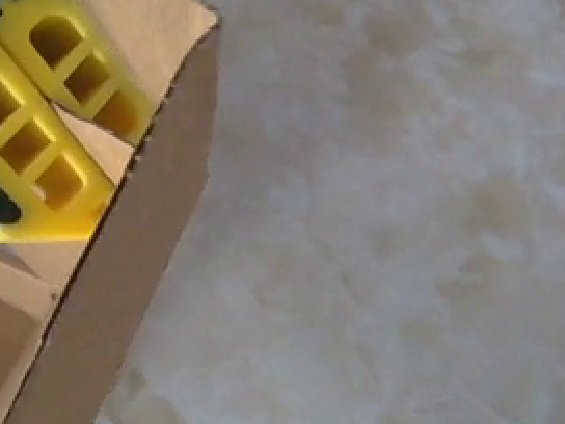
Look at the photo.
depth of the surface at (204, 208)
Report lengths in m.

0.412

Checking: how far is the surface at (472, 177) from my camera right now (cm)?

45.6

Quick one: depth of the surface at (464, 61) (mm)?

503

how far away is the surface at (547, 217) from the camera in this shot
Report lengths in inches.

17.7

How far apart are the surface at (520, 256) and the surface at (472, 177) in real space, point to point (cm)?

5.3

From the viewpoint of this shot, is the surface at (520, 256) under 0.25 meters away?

No.

